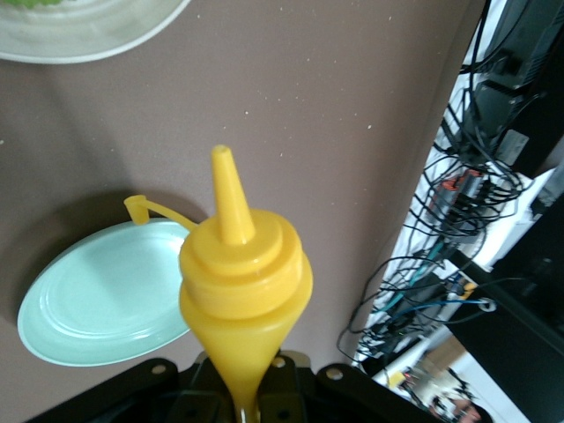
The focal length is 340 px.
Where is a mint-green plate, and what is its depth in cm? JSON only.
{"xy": [105, 299], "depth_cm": 34.1}
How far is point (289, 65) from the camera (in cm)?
30.3
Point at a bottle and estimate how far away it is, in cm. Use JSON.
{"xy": [242, 273], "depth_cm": 8.9}
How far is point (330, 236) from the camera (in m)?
0.525
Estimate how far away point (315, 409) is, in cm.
10.7
